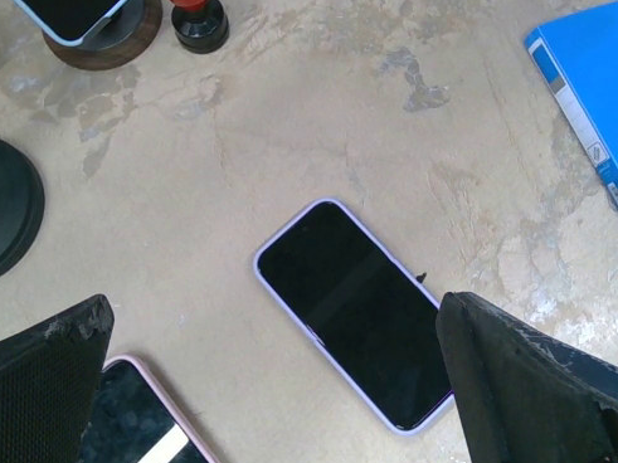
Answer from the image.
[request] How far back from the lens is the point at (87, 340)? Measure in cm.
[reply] 13.2 cm
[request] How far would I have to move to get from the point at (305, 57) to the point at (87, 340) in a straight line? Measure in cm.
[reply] 32.0 cm
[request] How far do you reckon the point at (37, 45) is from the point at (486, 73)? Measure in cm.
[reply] 34.5 cm
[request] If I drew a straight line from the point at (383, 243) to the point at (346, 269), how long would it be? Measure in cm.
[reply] 3.4 cm
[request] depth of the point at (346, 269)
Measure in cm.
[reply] 35.5 cm
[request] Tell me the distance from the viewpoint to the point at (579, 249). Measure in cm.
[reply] 36.4 cm
